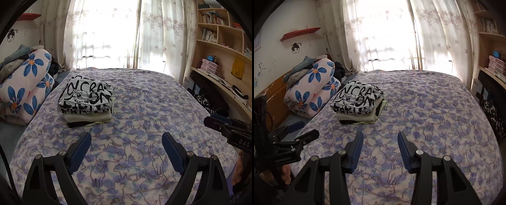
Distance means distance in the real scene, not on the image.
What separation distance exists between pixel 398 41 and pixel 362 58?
1.968 ft

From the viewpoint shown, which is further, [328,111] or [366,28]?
[366,28]

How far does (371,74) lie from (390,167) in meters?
1.180

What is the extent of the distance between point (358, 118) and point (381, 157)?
0.284 m

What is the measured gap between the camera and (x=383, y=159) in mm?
376

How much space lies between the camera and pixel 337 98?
0.575m

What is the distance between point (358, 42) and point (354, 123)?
3.955ft

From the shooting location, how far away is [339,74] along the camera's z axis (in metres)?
1.132

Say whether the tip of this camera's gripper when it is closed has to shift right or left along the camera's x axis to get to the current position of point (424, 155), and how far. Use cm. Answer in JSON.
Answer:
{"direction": "right", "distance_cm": 4.1}

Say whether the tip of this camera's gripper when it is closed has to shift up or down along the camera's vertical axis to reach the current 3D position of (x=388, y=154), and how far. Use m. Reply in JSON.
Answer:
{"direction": "down", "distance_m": 0.167}

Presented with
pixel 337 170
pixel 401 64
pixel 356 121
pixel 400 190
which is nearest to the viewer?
pixel 337 170

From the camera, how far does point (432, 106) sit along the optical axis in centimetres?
58.4

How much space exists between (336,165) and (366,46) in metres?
1.503

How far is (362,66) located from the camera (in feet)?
4.647

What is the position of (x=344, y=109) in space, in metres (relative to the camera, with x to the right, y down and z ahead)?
(-0.211, 0.003, 0.536)

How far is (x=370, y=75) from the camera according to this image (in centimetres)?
122.9

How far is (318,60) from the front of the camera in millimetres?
802

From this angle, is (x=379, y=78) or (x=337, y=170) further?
(x=379, y=78)

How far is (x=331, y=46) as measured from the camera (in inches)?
46.33

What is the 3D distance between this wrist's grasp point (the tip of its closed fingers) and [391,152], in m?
0.317

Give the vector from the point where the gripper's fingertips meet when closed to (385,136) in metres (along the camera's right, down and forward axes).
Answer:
(0.025, 0.106, 0.347)

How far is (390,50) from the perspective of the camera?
3.790ft

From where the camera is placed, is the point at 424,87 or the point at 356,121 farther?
the point at 424,87

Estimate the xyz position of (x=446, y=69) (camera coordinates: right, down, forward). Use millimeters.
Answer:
(912, -547, 1030)

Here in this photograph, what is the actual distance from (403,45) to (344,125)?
1.169 m

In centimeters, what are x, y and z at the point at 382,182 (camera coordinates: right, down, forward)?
(0.7, 28.0, 28.9)

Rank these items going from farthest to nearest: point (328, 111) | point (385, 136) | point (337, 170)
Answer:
1. point (328, 111)
2. point (385, 136)
3. point (337, 170)
